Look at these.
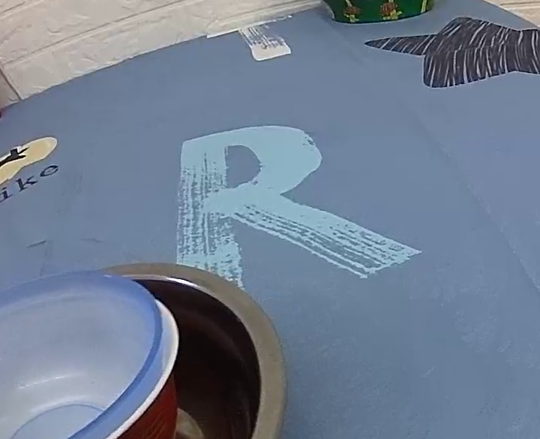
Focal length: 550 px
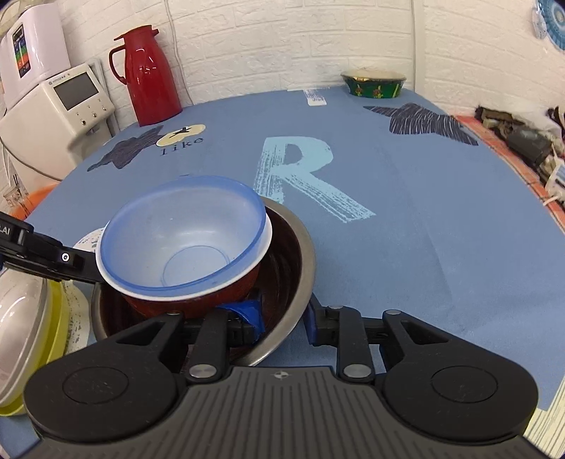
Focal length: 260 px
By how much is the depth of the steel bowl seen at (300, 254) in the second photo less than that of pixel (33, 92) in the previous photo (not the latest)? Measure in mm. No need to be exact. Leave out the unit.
642

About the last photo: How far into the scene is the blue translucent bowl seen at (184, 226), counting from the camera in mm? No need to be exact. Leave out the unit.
175

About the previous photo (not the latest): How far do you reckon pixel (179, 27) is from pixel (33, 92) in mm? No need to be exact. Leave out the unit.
239

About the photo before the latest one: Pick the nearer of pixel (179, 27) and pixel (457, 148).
pixel (457, 148)

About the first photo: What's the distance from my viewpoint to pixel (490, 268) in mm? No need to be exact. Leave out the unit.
239

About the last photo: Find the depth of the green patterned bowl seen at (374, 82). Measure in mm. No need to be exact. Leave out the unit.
500

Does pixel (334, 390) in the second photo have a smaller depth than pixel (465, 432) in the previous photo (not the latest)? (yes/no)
Yes

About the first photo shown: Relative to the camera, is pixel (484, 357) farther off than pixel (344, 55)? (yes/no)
No

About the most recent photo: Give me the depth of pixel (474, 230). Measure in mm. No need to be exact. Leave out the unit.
197

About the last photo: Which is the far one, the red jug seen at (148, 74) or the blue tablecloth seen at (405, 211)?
red jug

